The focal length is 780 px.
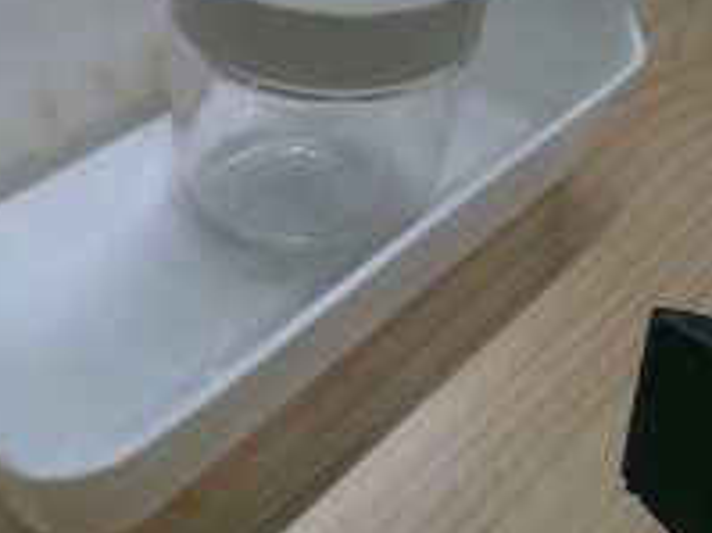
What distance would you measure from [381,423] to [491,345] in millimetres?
43

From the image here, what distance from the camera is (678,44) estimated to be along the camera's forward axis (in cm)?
35.4

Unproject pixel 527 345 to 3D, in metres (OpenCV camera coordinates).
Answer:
(0.047, 0.022, 0.232)

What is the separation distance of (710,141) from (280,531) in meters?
0.220

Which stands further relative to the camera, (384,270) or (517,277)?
(517,277)

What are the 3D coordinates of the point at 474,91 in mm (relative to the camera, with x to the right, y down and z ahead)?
(42, -65, 301)

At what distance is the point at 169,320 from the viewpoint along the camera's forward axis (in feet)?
0.718

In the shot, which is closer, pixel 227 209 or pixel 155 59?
pixel 227 209

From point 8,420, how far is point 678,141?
25.1 cm

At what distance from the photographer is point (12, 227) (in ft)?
0.763

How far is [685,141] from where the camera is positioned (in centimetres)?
30.8

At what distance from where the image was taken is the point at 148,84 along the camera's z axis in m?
0.269

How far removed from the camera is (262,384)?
0.165 metres

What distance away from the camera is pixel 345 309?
17.3 cm

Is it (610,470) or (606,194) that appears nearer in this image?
(610,470)

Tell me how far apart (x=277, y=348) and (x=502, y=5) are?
17.4cm

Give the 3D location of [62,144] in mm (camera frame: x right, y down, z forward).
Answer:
(-99, -41, 251)

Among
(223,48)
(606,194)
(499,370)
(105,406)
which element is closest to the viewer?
(223,48)

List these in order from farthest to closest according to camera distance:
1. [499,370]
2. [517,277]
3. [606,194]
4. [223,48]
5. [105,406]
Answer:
1. [606,194]
2. [517,277]
3. [499,370]
4. [105,406]
5. [223,48]

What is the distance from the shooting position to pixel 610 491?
0.671 ft

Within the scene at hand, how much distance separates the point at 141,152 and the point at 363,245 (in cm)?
8.8

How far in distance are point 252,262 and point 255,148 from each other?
53mm

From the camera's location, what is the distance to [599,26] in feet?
0.856
